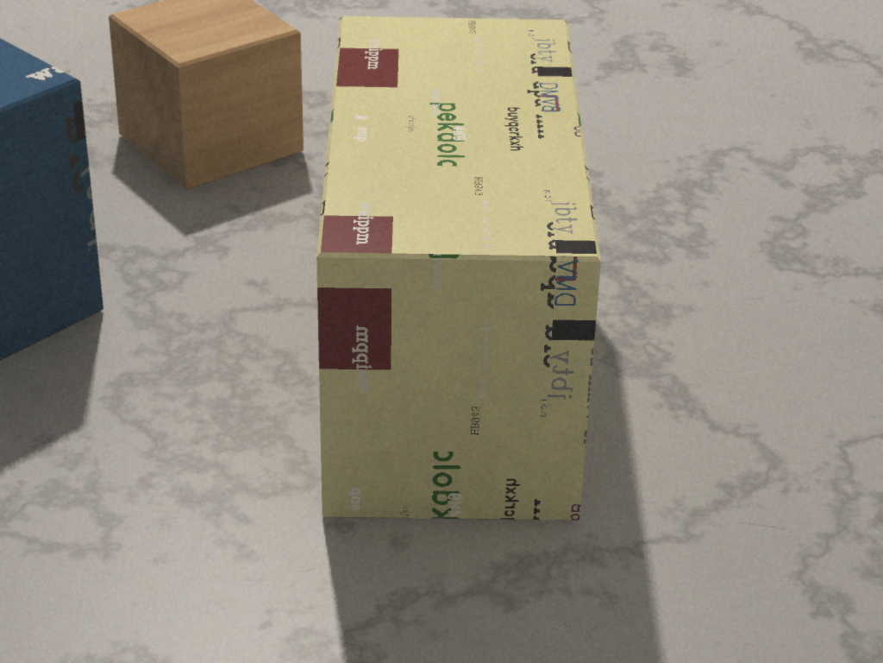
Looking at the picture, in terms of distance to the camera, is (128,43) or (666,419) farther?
(128,43)

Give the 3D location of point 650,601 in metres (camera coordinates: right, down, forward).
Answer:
(0.047, 0.060, 0.407)

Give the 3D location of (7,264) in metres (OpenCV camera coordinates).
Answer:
(-0.110, -0.017, 0.464)

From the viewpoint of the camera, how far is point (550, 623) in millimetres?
400

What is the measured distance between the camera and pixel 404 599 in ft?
1.331

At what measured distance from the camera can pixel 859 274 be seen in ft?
1.705

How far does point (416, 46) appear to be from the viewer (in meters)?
0.468

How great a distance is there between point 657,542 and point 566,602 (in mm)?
30

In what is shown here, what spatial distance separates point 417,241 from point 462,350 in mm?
27

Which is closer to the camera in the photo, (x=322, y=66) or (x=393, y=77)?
(x=393, y=77)

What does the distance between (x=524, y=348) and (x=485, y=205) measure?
33mm

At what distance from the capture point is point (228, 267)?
1.692 ft

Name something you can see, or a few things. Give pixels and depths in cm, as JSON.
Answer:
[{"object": "box", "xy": [455, 273], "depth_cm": 38.9}]

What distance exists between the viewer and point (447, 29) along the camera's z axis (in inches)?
18.77

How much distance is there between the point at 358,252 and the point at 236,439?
85mm

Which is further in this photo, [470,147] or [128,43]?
[128,43]

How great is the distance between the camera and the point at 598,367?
48.0 cm

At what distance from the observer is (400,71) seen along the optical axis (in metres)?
0.457
